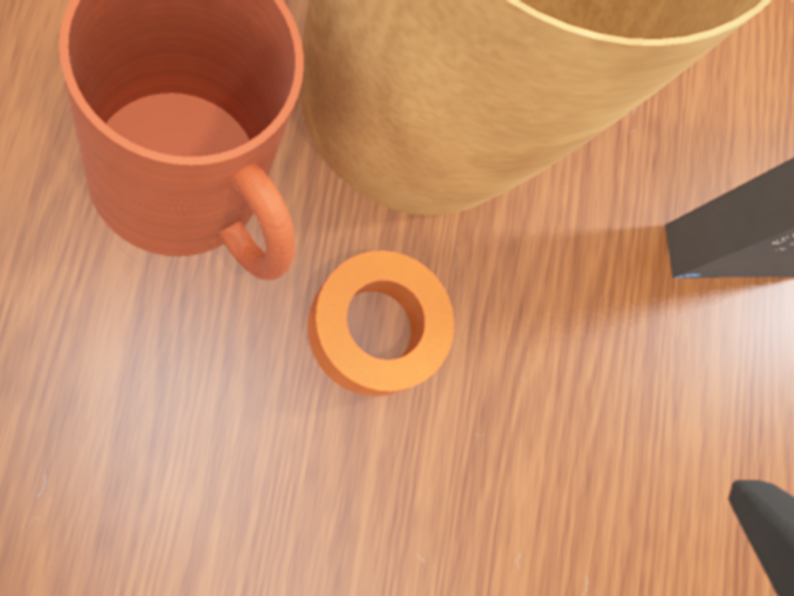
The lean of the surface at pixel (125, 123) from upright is 90°.
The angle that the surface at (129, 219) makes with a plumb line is 0°.
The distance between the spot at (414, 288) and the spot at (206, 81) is 11.6 centimeters.
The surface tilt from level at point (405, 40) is 89°.
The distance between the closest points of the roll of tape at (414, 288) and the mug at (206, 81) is 2.3 centimeters.
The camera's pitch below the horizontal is 68°.
